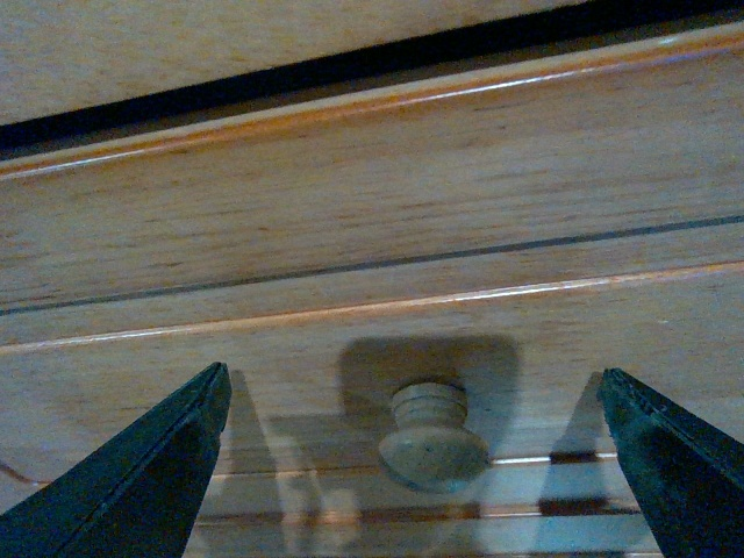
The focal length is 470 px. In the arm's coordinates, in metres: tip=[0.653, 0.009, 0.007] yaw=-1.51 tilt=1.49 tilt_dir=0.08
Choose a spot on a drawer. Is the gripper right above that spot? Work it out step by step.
Drawer: at (372, 198)
Going straight down, the gripper lands at: (412, 383)
Gap right in the picture ≈ 0.000 m
Gap up in the picture ≈ -0.001 m
Picture right, in the arm's axes = (cos(yaw), sin(yaw)) = (cos(-1.51), sin(-1.51)) = (0.061, -0.998)
Picture up, in the arm's axes = (-sin(yaw), cos(yaw)) = (0.998, 0.061)
Move = gap right × picture right + gap up × picture up = 0.000 × (0.061, -0.998) + (-0.001) × (0.998, 0.061) = (-0.001, 0.000) m
Goal = tip + move = (0.653, 0.009) + (-0.001, 0.000) = (0.652, 0.009) m
Length of the move = √((-0.001)² + 0.000²) = 0.001 m
Lined up (within 0.02 m)? 0.001 < 0.02, so yes
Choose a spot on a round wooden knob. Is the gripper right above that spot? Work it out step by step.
Round wooden knob: at (433, 433)
Going straight down, the gripper lands at: (412, 383)
Gap right in the picture ≈ 0.003 m
Gap up in the picture ≈ -0.007 m
Picture right, in the arm's axes = (cos(yaw), sin(yaw)) = (cos(-1.51), sin(-1.51)) = (0.061, -0.998)
Picture up, in the arm's axes = (-sin(yaw), cos(yaw)) = (0.998, 0.061)
Move = gap right × picture right + gap up × picture up = 0.003 × (0.061, -0.998) + (-0.007) × (0.998, 0.061) = (-0.007, -0.003) m
Goal = tip + move = (0.653, 0.009) + (-0.007, -0.003) = (0.646, 0.006) m
Length of the move = √((-0.007)² + (-0.003)²) = 0.008 m
Lined up (within 0.02 m)? 0.008 < 0.02, so yes
